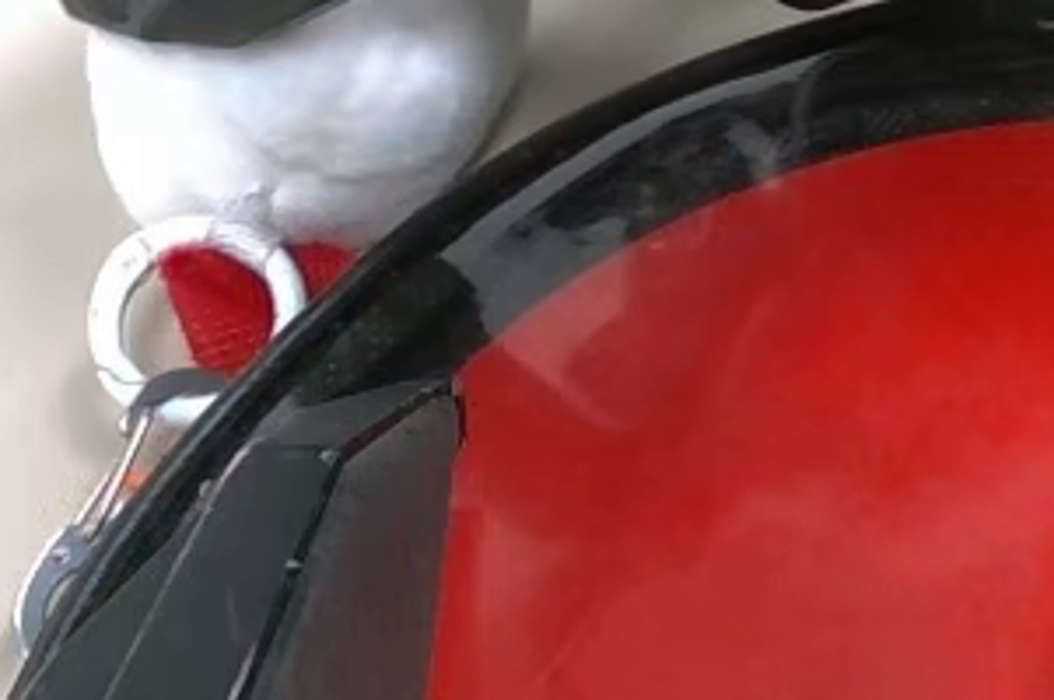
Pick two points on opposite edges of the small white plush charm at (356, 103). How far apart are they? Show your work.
Actual span ≈ 4.6 cm
Opposite edges: (106, 174), (521, 57)
Span in pixels = √((521 − 106)² + (174 − 57)²) = 431 px
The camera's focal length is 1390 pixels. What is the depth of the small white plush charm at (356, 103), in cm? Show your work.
Depth = focal length × actual span / span in pixels = 1390 × 4.6 / 431 = 14.8 cm
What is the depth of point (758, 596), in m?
0.109
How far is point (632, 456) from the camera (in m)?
0.119
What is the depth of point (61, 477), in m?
0.137
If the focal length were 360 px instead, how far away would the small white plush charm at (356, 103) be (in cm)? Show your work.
Depth = focal length × actual span / span in pixels = 360 × 4.6 / 431 = 3.8 cm
